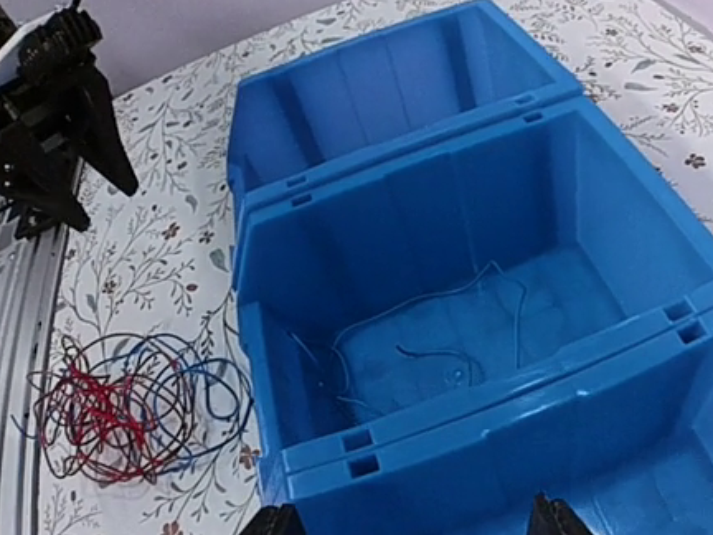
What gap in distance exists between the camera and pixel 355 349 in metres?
0.363

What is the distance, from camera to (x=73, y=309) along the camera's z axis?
0.477 meters

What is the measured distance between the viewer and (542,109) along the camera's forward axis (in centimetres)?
29.2

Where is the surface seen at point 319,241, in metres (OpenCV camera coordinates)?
(-0.021, -0.014, 0.317)

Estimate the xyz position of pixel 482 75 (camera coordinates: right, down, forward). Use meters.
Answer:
(0.101, -0.155, 0.428)

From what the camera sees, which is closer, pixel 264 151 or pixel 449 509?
pixel 449 509

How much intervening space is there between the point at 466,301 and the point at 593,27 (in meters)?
0.370

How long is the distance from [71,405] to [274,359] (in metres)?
0.206

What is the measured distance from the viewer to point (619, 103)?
17.29 inches

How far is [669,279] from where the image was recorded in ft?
0.796

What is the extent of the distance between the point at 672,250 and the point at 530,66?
0.161m

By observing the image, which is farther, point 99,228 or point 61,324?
point 99,228

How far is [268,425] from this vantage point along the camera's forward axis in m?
0.284

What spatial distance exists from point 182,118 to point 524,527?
1.860 ft

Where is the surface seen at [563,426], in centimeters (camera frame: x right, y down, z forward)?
(8.0, 6.3, 20.3)

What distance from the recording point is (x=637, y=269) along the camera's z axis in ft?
0.907

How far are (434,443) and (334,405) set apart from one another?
153 millimetres

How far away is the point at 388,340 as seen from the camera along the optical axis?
35.9 cm

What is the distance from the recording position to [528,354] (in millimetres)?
323

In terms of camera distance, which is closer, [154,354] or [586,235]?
[586,235]

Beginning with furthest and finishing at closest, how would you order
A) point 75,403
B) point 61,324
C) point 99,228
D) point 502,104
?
point 99,228
point 61,324
point 75,403
point 502,104

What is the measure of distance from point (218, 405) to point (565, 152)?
0.275m

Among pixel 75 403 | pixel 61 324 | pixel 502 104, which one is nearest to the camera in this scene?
pixel 502 104
